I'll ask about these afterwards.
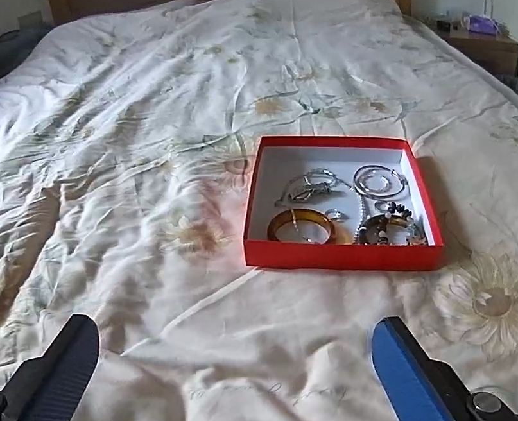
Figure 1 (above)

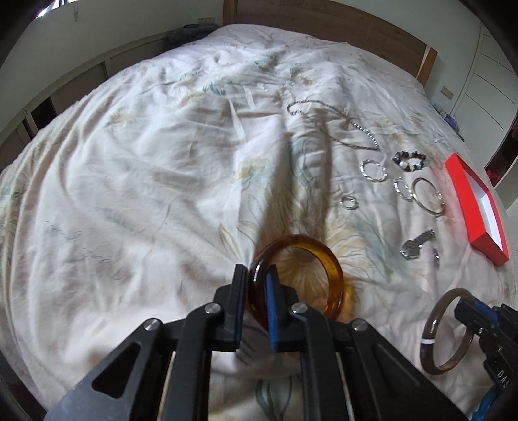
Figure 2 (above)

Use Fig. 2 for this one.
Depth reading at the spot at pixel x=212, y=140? approximately 21.0 centimeters
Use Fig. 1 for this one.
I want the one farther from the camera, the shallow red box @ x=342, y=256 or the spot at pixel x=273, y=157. the spot at pixel x=273, y=157
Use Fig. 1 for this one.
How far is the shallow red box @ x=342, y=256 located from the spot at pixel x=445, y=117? approximately 40.4 centimeters
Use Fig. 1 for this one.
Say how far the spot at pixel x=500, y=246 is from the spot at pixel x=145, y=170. approximately 49.7 centimeters
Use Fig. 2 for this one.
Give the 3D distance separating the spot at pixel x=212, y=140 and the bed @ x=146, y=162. approximately 7.8 centimeters
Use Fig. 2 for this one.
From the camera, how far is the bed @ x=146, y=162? approximately 18.4 centimeters
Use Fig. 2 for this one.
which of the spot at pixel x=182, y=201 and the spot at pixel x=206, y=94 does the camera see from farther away the spot at pixel x=206, y=94
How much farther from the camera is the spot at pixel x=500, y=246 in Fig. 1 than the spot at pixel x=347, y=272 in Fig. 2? 23.1 centimeters
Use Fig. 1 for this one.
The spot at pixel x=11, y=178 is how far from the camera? approximately 59.1 centimeters
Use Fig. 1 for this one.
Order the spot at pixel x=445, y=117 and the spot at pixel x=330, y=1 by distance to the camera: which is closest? the spot at pixel x=445, y=117
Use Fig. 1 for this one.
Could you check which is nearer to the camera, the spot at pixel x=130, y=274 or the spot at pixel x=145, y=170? the spot at pixel x=130, y=274
